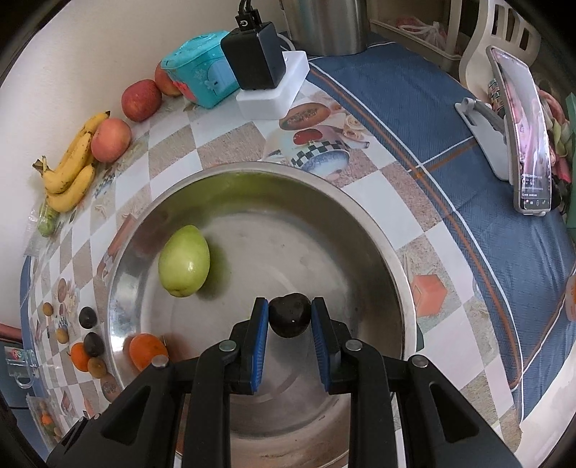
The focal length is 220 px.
range delta point (291, 161) minus point (407, 224) (millimeters):
34
range delta point (225, 207) minus point (289, 437) (millimeters):
53
range delta point (327, 120) minus point (423, 192) (millimeters):
38
depth of point (263, 206) (millimeters):
159
